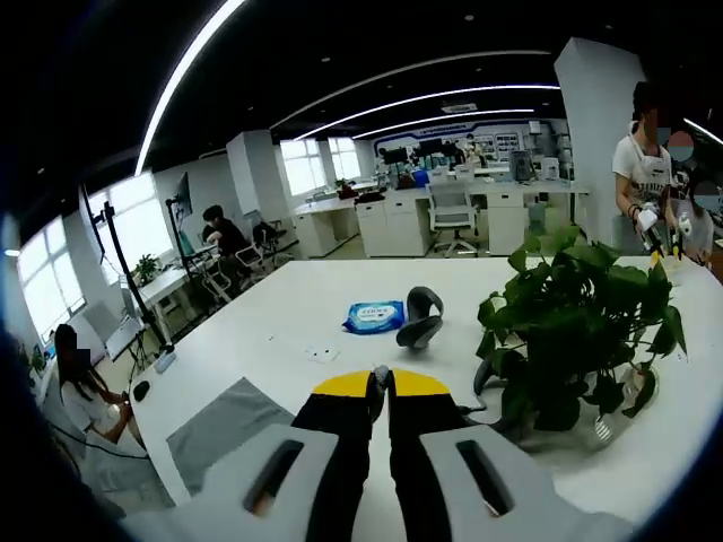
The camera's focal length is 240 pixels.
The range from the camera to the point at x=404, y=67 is 2.83 m.
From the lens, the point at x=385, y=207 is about 2.78 m away.
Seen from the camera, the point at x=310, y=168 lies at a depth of 5.85 m.
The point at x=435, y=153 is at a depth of 5.42 m.
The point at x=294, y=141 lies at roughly 5.39 m from the camera.
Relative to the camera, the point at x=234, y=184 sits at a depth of 4.52 m.
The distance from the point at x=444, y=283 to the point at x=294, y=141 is 6.08 m.
